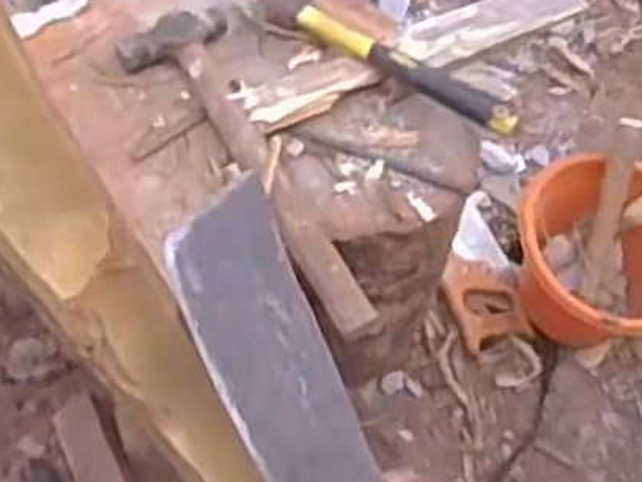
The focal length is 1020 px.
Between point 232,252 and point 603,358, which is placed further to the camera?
point 603,358

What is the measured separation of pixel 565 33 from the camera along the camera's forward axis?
6.013 feet

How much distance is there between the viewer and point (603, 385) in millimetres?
1378

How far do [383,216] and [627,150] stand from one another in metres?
0.539

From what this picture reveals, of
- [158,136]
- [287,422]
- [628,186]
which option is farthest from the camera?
[628,186]

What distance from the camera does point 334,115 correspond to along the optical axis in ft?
2.940

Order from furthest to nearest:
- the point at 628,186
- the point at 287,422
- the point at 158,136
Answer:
the point at 628,186 → the point at 158,136 → the point at 287,422

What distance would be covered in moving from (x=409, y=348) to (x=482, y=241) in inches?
7.43

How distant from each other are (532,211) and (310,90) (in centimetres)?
49.0

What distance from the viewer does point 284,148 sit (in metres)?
0.880

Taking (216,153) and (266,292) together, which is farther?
(216,153)

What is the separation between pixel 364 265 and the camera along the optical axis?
3.006 feet

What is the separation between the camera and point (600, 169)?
4.266 ft

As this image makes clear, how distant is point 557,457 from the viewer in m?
1.335

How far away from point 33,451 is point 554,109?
938 mm

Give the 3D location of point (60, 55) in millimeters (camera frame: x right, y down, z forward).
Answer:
(-222, -157, 878)

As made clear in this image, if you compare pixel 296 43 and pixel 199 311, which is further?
pixel 296 43

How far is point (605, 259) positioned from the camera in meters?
1.356

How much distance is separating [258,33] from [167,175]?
0.512ft

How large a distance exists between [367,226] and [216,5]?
241mm

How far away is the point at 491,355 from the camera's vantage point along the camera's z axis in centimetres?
137.1

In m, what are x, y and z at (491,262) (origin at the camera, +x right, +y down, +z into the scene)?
(0.237, 0.030, 1.414)

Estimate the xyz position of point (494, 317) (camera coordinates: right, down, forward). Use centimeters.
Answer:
(23.6, 10.4, 138.2)
